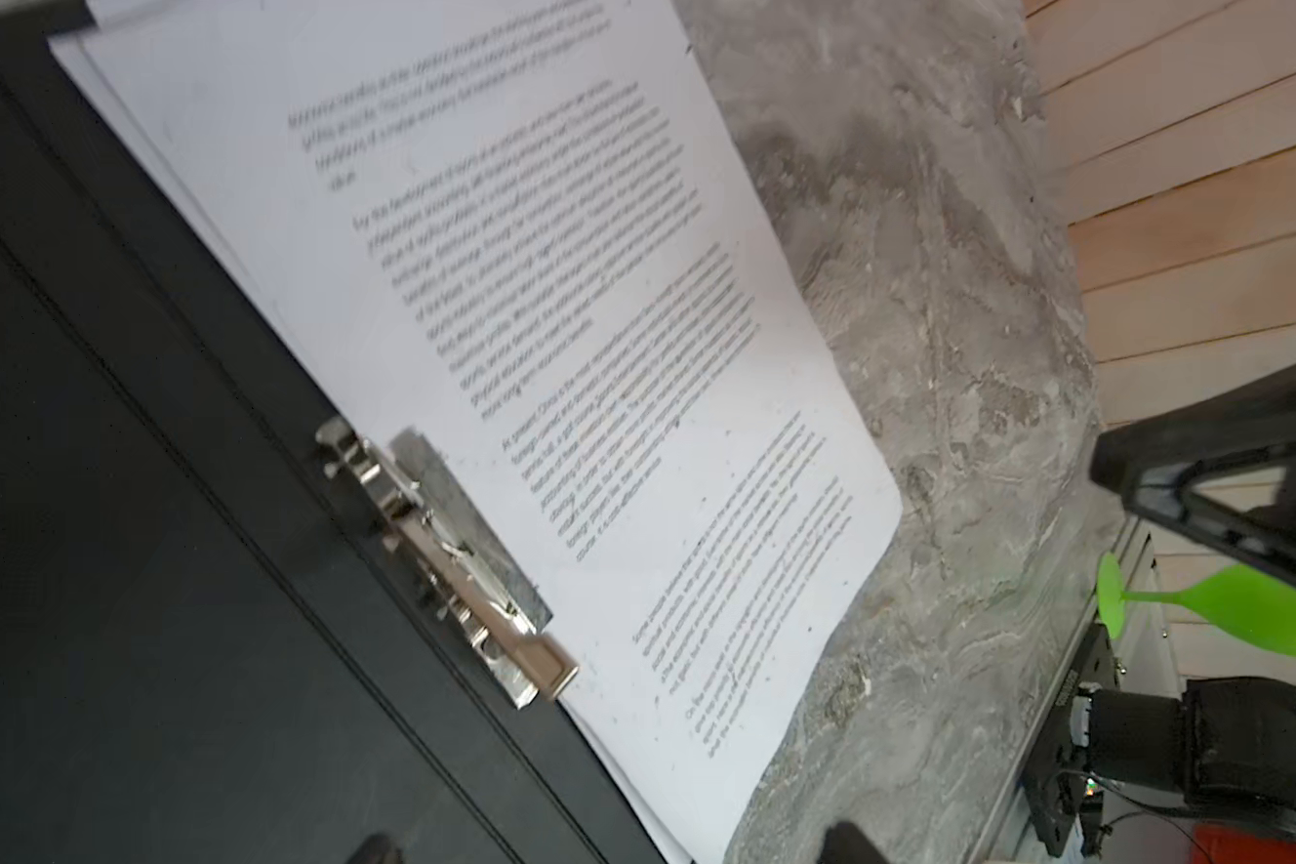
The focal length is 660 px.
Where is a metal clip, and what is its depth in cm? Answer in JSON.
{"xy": [529, 664], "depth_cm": 18.4}
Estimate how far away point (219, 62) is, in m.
0.165
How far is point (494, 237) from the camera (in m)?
0.213
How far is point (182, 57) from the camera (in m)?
0.161
